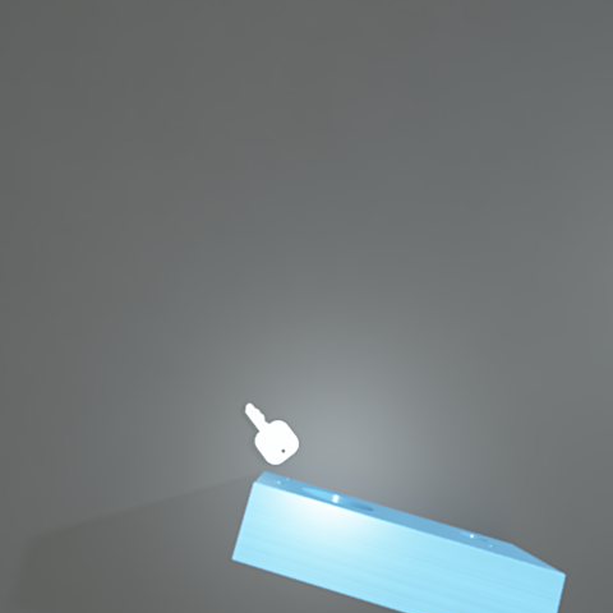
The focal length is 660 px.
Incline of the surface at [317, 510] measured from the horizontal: 1 degree
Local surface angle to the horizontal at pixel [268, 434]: 1 degree
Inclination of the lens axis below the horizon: 80 degrees
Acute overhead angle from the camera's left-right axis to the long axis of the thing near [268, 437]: 52 degrees
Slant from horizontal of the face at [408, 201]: 0 degrees
